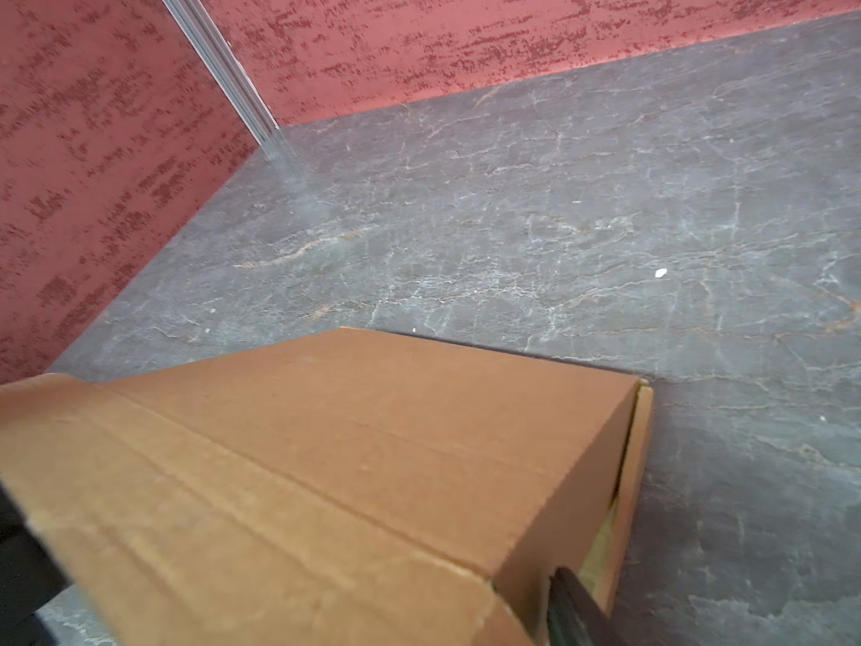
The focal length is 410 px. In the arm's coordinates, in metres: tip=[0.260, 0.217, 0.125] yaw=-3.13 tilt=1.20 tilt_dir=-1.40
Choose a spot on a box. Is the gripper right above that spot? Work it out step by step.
Box: at (290, 507)
Spot straight below the gripper: (435, 593)
Error right in the image ≈ -0.025 m
Error up in the image ≈ 0.014 m
Image right, in the arm's axes = (cos(yaw), sin(yaw)) = (cos(-3.13), sin(-3.13)) = (-1.000, -0.012)
Image up, in the arm's axes = (-sin(yaw), cos(yaw)) = (0.012, -1.000)
Move = error right · image right + error up · image up = -0.025 · (-1.000, -0.012) + 0.014 · (0.012, -1.000) = (0.025, -0.014) m
Goal = tip + move = (0.260, 0.217) + (0.025, -0.014) = (0.285, 0.203) m
Distance to move = √(0.025² + (-0.014)²) = 0.029 m
Lined up (within 0.02 m)? 0.029 ≥ 0.02, so no
